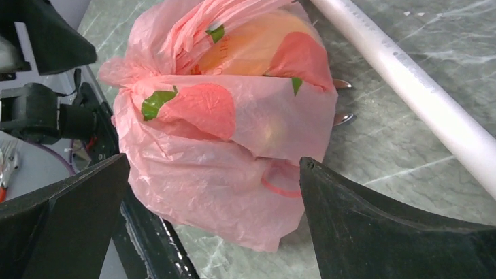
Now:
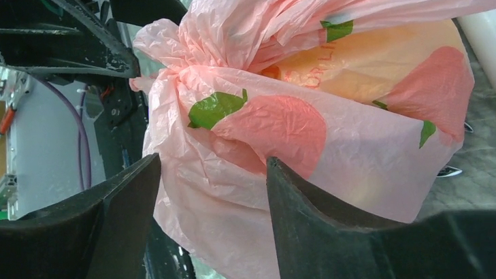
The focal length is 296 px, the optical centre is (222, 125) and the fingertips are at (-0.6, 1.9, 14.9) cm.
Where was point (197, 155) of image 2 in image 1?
[152, 137]
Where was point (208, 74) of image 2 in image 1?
[149, 82]
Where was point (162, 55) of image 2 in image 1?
[118, 79]
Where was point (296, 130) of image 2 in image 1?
[214, 104]
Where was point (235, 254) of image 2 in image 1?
[195, 199]
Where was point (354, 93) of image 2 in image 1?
[247, 72]
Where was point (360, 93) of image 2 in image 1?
[251, 72]
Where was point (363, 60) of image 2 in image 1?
[244, 51]
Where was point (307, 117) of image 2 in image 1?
[218, 93]
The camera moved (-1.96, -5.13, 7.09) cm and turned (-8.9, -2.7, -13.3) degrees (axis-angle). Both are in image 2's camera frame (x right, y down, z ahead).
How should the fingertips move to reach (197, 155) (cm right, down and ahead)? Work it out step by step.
In image 1: (152, 137)
Lens distortion: small
Corrected for the turn = (152, 137) rotated by (8.9, 2.7, 13.3) degrees = (170, 76)
Parallax in y = 76 - 155 = -79 px
Pixels from centre = 76 - 125 = -49 px
Depth = (focal length * move down - pixels from centre * move ahead) / parallax = (296 * (-5.13) - (-49) * 7.09) / (-79) = (-1518.48 - (-347.41)) / (-79) = -1171.07 / (-79) = 14.8 cm
Right of the camera = (x - centre x) * depth / focal length = (197 - 222) * 14.8 / 296 = -1.2 cm
Down from the camera = (y - centre y) * depth / focal length = (155 - 125) * 14.8 / 296 = 1.5 cm
From the fingertips = (right, down, depth) - fingertips = (-1.2, 1.5, 14.8) - (-0.6, 1.9, 14.9) = (-0.6, -0.4, -0.1) cm
If I closed now, would that point be between the fingertips? yes
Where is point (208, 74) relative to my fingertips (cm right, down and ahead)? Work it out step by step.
In image 1: (149, 82)
Lens distortion: small
Corrected for the turn = (149, 82) rotated by (8.9, 2.7, 13.3) degrees = (179, 20)
Parallax in y = 20 - 74 = -54 px
Pixels from centre = 20 - 125 = -105 px
Depth = (focal length * move down - pixels from centre * move ahead) / parallax = (296 * (-5.13) - (-105) * 7.09) / (-54) = (-1518.48 - (-744.45)) / (-54) = -774.03 / (-54) = 14.3 cm
Right of the camera = (x - centre x) * depth / focal length = (208 - 222) * 14.3 / 296 = -0.7 cm
Down from the camera = (y - centre y) * depth / focal length = (74 - 125) * 14.3 / 296 = -2.5 cm
From the fingertips = (right, down, depth) - fingertips = (-0.7, -2.5, 14.3) - (-0.6, 1.9, 14.9) = (-0.1, -4.4, -0.6) cm
If I closed now, would that point be between the fingertips? no
